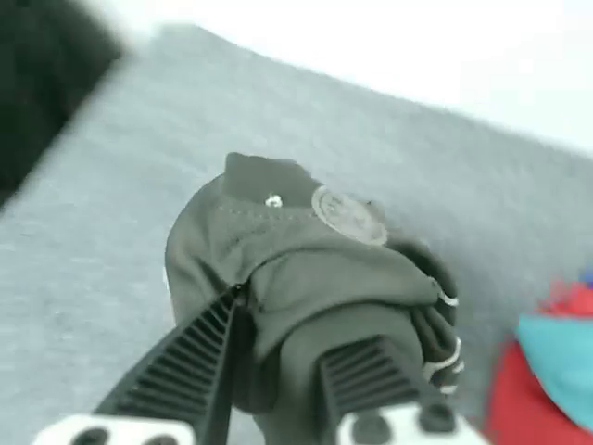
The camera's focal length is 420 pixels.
What's the depth to point column 163, row 388? Answer in centimetres. Answer in JSON. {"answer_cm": 8.6}
Depth to point column 531, row 270, please. Answer in centimetres. Answer in JSON. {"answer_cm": 37.2}
In this picture, how far from the camera is point column 141, row 233? Answer in centimetres. Answer in JSON. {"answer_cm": 40.7}
Please identify which of point column 171, row 69 and point column 142, row 314 is nearest the camera. Answer in JSON. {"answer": "point column 142, row 314"}
What's the distance from my viewpoint to point column 469, row 235? Answer in centimetres. Answer in JSON. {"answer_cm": 38.8}
Please estimate how far point column 469, row 235 lies from point column 163, row 388. Answer in centimetres. Answer in JSON. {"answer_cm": 35.7}
